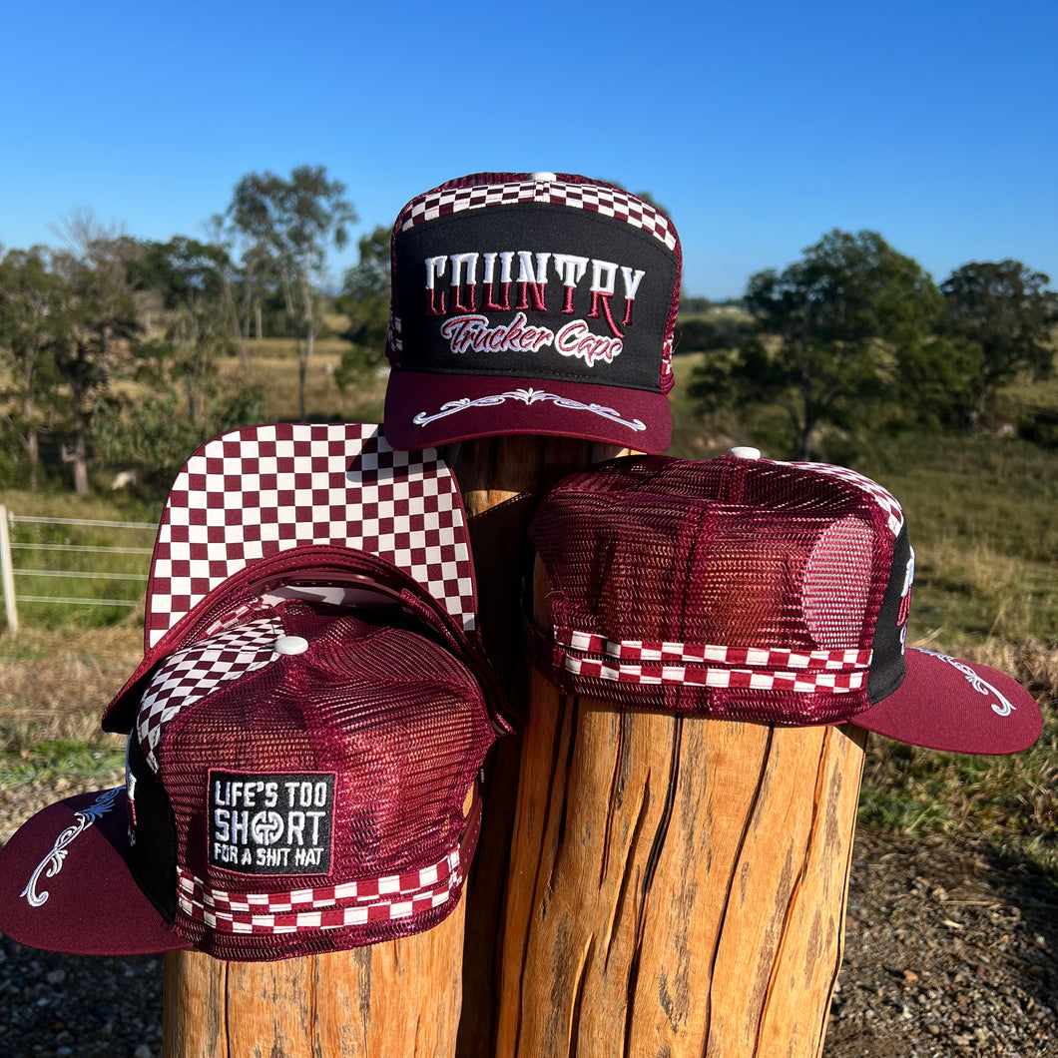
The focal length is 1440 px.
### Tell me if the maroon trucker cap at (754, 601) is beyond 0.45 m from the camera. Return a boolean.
True

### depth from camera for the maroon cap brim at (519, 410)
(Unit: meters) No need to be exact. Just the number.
0.82

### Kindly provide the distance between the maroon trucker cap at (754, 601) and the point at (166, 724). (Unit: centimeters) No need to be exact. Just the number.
30

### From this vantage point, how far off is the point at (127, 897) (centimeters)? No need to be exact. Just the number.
75

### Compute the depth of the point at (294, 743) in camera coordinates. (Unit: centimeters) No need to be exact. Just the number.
70

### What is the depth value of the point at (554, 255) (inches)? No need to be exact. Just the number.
33

